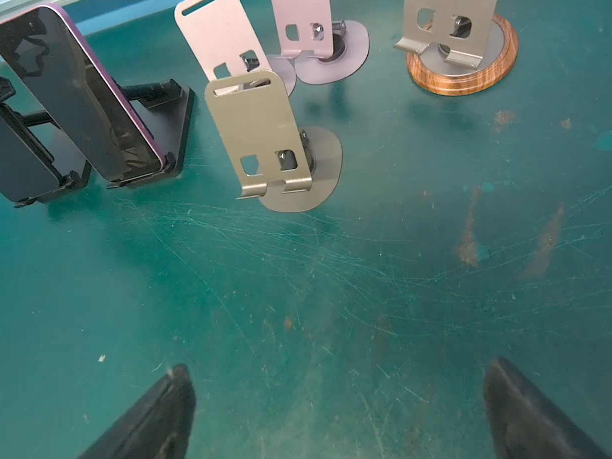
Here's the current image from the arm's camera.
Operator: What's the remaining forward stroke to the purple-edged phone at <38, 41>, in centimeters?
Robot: 22.3 centimeters.
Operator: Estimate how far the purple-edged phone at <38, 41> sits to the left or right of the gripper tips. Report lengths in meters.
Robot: 0.227 meters left.
